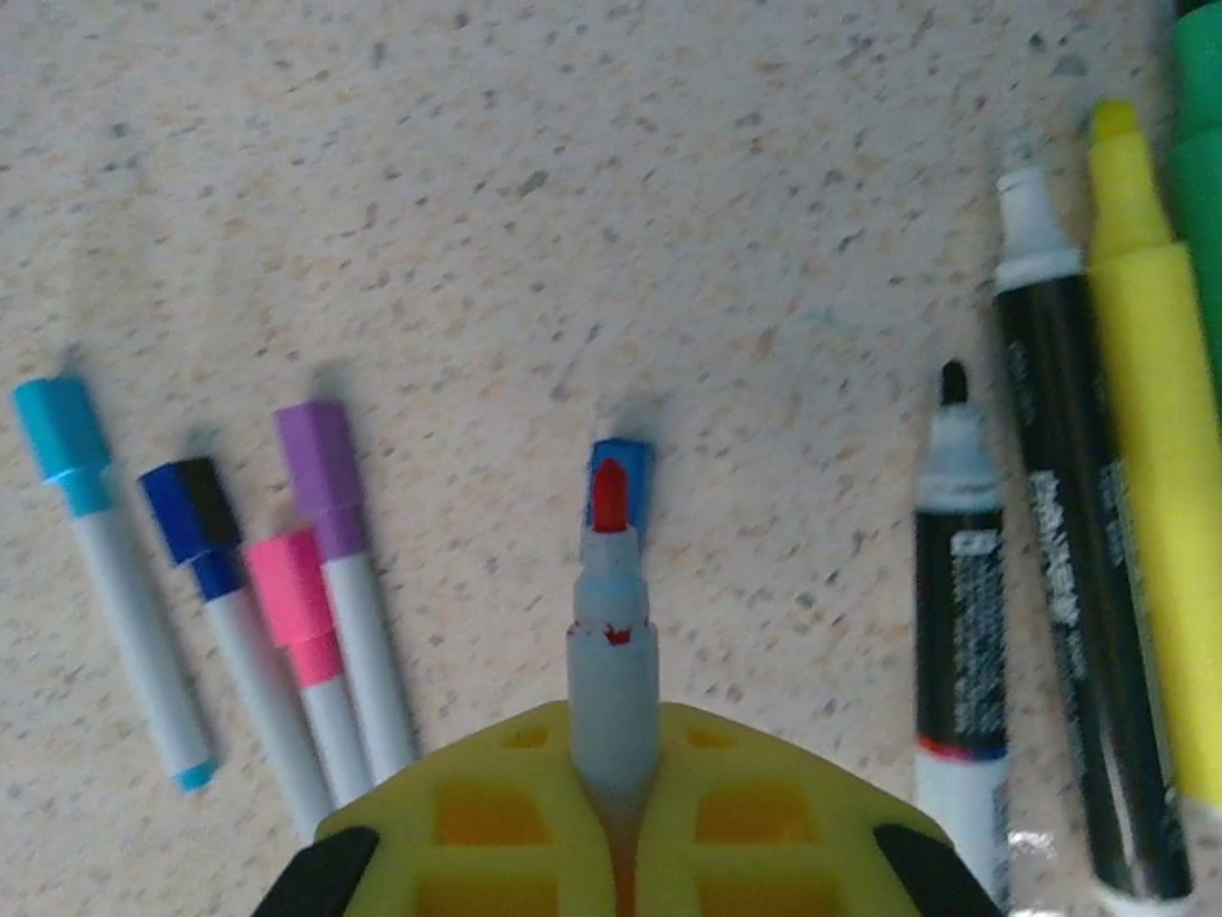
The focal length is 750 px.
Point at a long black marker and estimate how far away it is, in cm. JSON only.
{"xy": [1054, 367], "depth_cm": 12.3}
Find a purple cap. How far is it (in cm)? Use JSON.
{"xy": [316, 440], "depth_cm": 16.0}
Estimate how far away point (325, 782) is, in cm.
17.6
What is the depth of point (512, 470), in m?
0.163
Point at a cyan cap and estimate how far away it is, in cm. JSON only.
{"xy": [58, 415], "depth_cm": 18.0}
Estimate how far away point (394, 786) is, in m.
0.070
